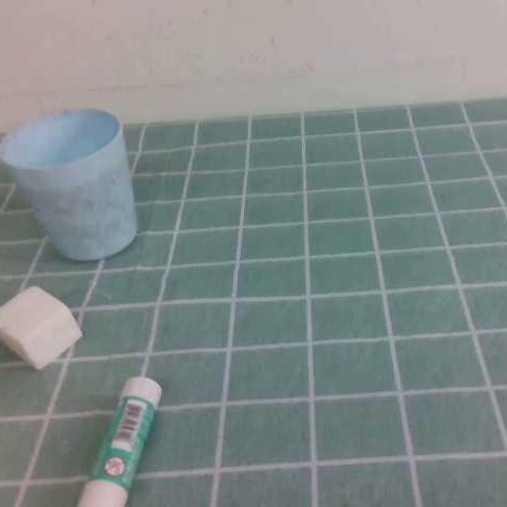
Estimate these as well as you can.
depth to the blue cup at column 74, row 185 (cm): 40.2
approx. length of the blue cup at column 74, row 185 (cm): 10.3
